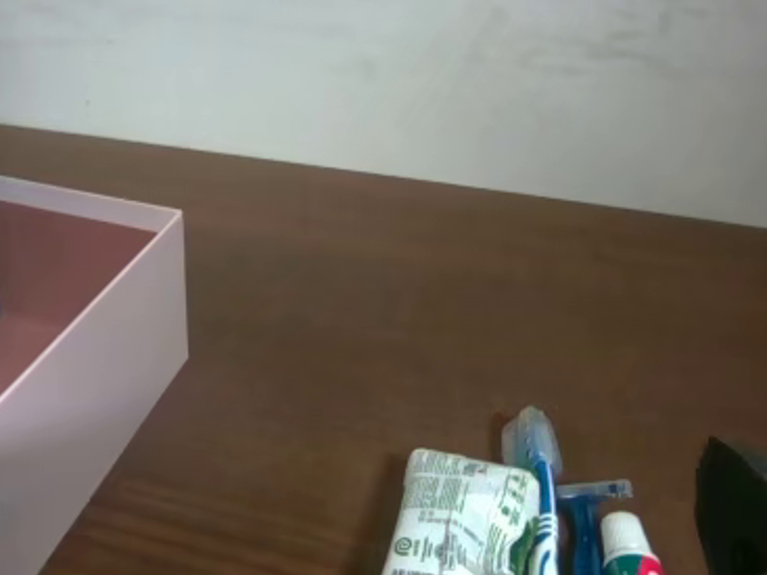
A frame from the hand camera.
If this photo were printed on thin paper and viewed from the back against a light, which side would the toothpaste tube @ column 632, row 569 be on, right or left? Left.
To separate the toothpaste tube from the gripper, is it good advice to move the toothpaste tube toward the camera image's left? No.
